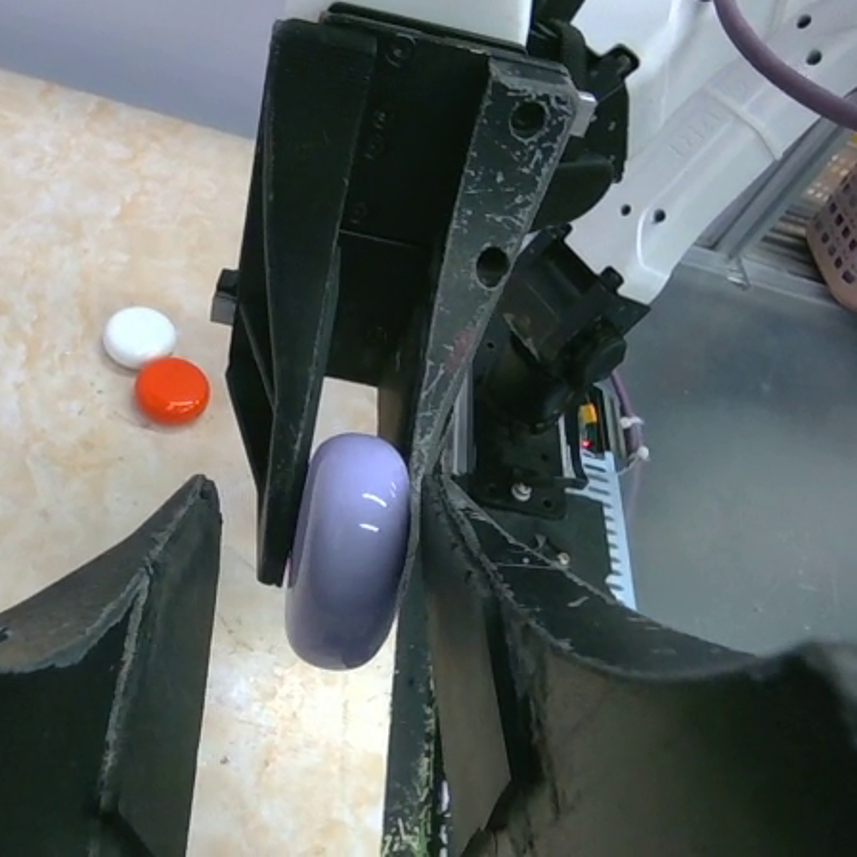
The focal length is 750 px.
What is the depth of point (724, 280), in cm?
75.4
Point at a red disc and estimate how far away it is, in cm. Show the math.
Location: (175, 389)
Edges: (136, 391), (209, 391)
Apparent size = 209 − 136 = 73 px
Physical size ≈ 4.7 cm
Distance from the camera = focal length × physical size / apparent size = 750 × 4.7 / 73 = 48.3 cm
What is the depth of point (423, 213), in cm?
18.9
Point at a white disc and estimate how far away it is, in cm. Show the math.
Location: (140, 335)
Edges: (106, 351), (168, 322)
Apparent size = √((168 − 106)² + (351 − 322)²) = 68 px
Physical size ≈ 4.7 cm
Distance from the camera = focal length × physical size / apparent size = 750 × 4.7 / 68 = 51.8 cm
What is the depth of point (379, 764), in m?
0.394
